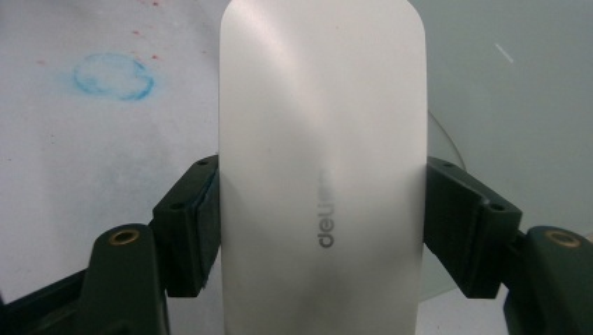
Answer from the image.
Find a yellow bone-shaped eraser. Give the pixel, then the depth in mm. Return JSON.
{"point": null, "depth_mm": null}

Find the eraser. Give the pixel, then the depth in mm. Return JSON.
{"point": [322, 140], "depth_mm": 84}

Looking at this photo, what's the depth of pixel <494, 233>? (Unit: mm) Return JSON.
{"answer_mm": 69}

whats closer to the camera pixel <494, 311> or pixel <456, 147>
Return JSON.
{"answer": "pixel <456, 147>"}

